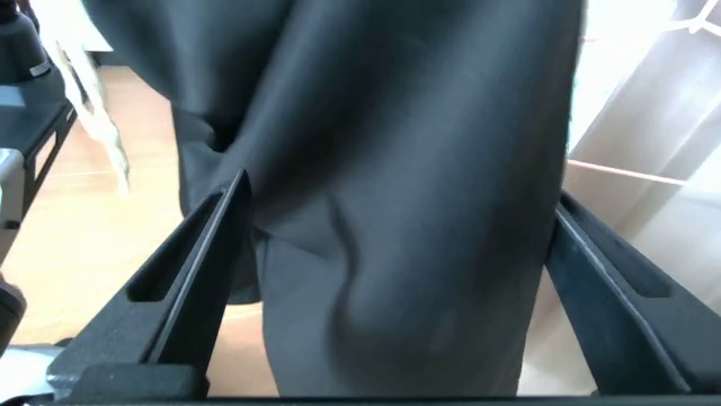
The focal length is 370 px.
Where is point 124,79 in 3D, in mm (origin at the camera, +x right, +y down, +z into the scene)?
(-1287, -685, 1985)

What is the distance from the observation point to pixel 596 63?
55.8 centimetres

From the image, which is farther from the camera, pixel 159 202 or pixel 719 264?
pixel 159 202

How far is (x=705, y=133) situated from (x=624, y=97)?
106 millimetres

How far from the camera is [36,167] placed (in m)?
0.417

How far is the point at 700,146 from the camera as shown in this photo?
460mm

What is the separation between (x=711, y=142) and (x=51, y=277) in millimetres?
1571

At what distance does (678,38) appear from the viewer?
0.460 metres

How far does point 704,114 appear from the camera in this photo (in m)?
0.467

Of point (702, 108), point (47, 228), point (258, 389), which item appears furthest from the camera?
point (47, 228)

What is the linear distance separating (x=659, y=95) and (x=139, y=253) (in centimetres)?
141.9

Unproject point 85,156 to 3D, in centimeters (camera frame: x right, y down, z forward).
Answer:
(-114.7, -20.0, 151.2)

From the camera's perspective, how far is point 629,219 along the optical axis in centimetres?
58.1

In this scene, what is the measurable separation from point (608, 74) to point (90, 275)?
4.703ft

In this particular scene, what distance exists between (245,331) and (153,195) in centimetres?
69.7

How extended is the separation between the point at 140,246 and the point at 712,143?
1464 millimetres

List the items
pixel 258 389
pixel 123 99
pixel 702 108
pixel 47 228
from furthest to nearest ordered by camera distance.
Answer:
pixel 123 99
pixel 47 228
pixel 258 389
pixel 702 108

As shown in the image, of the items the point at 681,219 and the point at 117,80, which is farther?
the point at 117,80

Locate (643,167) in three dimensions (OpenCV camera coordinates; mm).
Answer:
(438, -56, 552)

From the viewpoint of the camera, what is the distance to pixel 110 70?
2019mm

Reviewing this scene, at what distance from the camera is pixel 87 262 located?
118.0cm

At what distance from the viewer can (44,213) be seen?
4.177 ft

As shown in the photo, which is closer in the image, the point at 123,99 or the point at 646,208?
the point at 646,208
